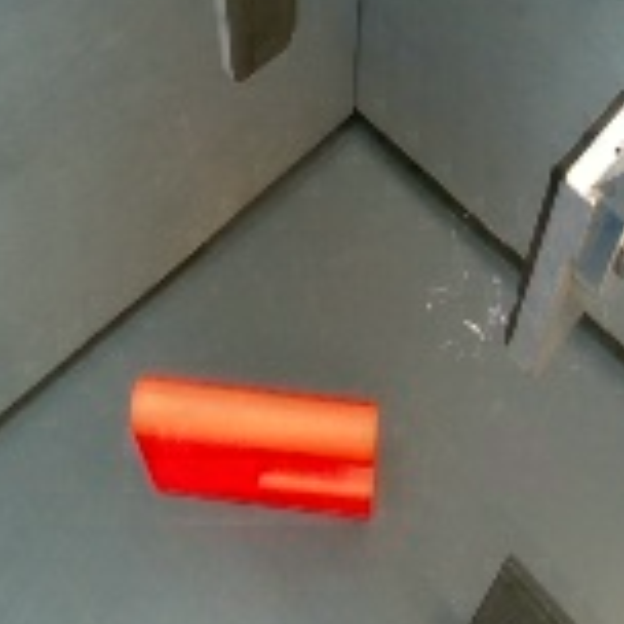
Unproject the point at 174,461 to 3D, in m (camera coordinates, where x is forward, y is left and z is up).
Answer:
(0.278, 0.058, -0.048)

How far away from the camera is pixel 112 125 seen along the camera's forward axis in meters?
0.334

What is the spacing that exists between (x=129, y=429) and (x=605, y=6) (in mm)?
292

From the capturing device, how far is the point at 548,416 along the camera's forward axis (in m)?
0.314

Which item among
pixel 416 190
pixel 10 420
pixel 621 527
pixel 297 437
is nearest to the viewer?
pixel 297 437

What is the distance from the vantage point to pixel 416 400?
321mm

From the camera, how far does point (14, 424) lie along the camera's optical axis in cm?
32.3

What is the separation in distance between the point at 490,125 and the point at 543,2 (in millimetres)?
56

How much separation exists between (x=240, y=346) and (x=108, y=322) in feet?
0.226

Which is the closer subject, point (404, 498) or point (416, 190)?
point (404, 498)

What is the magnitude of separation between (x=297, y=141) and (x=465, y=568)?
0.208 m

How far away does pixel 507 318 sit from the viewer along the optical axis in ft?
1.122

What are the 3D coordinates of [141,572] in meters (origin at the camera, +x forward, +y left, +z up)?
(0.287, 0.075, -0.086)

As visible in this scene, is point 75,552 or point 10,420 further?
point 10,420

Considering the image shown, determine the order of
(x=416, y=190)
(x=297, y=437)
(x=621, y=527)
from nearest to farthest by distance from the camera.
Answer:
1. (x=297, y=437)
2. (x=621, y=527)
3. (x=416, y=190)

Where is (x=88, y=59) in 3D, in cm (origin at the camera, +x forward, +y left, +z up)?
(32.7, 11.2, 9.6)

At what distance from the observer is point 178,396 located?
26.5cm

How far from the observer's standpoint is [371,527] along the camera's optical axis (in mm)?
292

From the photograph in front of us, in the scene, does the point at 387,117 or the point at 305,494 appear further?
the point at 387,117

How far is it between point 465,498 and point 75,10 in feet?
0.857

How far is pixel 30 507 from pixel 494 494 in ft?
0.707

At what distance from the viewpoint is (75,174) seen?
0.327m

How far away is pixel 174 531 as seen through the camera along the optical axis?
0.967 ft
